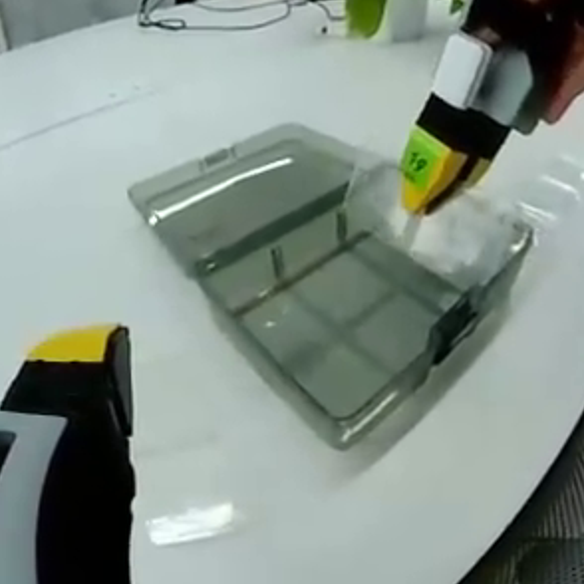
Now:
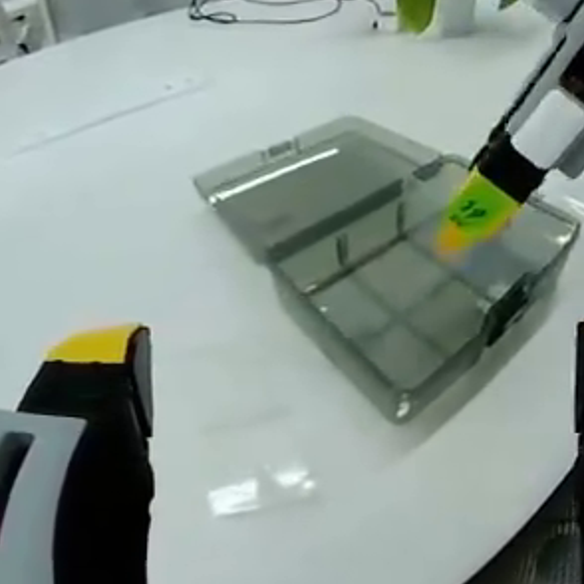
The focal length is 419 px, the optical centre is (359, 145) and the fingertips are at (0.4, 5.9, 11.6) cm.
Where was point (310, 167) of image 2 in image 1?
[256, 178]
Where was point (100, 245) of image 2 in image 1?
[39, 258]
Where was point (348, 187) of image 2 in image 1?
[287, 197]
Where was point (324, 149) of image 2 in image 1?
[270, 159]
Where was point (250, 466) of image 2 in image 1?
[189, 495]
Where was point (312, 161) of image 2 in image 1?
[259, 172]
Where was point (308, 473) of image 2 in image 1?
[247, 502]
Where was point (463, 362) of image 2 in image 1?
[407, 384]
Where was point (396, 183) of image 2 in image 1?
[336, 191]
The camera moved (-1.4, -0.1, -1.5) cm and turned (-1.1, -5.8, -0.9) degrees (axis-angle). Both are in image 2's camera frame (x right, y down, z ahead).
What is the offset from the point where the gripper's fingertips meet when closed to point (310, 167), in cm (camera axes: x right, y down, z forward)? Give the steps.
Same point in image 1: (256, 178)
Lens distortion: too large to triangulate
Depth ≈ 32.8 cm
Right of the camera = (x − centre x) × depth ÷ focal length = (310 − 359) × 32.8 ÷ 419 = -3.8 cm
Down from the camera = (y − centre y) × depth ÷ focal length = (167 − 145) × 32.8 ÷ 419 = 1.7 cm
From the fingertips = (right, down, depth) − fingertips = (-3.8, 1.7, 32.8) − (0.4, 5.9, 11.6) = (-4.2, -4.2, 21.2) cm
Between the fingers? no
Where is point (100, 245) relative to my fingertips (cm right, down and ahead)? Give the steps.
Same point in image 1: (39, 258)
Lens distortion: too large to triangulate
Depth ≈ 27.8 cm
Right of the camera ≈ -20.4 cm
Down from the camera ≈ 7.9 cm
From the fingertips = (right, down, depth) − fingertips = (-20.4, 7.9, 27.8) − (0.4, 5.9, 11.6) = (-20.8, 2.0, 16.2) cm
Between the fingers? no
